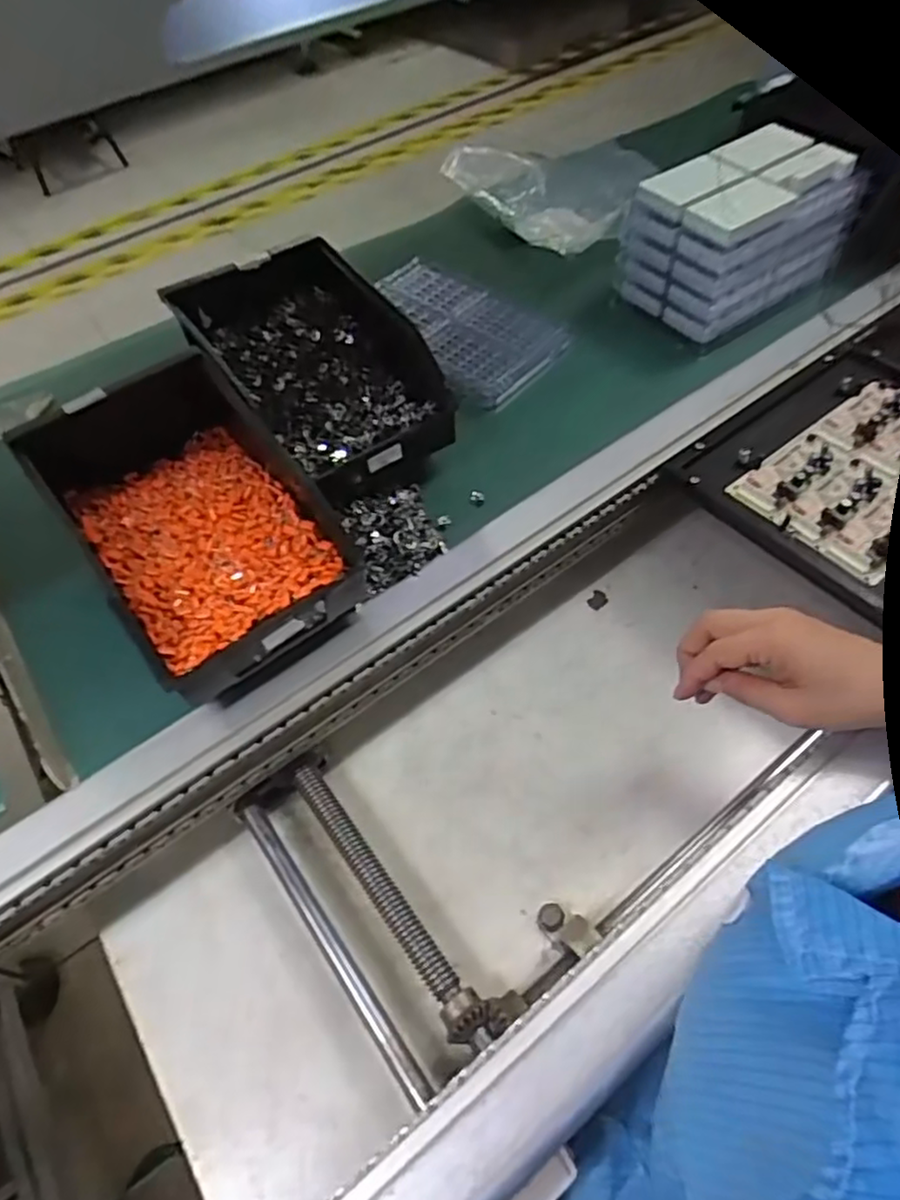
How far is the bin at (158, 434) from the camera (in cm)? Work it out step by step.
Opposite edges: (97, 388), (276, 667)
Real size ≈ 24.5 cm
Size in pixels = √((276 - 97)² + (667 - 388)²) = 331 px
Focal length ≈ 690 px
Depth = focal length × real size / size in pixels = 690 × 24.5 / 331 = 51.1 cm
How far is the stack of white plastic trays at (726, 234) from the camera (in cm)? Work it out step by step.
Opposite edges: (619, 293), (856, 155)
Real size ≈ 26.5 cm
Size in pixels = √((856 - 619)² + (293 - 155)²) = 274 px
Depth = focal length × real size / size in pixels = 690 × 26.5 / 274 = 66.7 cm
